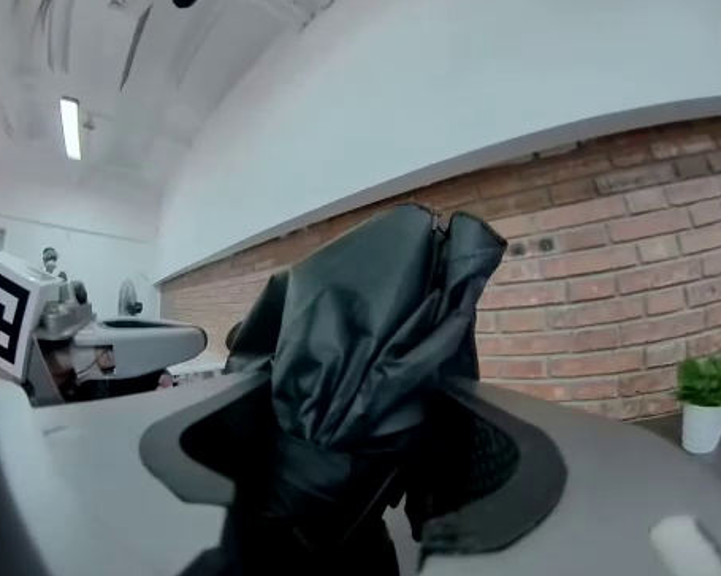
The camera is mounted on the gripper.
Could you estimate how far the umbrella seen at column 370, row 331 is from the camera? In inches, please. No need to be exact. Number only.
3
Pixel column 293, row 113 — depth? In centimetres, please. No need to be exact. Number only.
88
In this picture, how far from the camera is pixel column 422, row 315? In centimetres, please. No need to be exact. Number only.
9
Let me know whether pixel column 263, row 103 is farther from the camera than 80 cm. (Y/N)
Y.
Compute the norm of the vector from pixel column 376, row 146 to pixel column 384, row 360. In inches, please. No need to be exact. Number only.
27
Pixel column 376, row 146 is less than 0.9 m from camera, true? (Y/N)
Y.
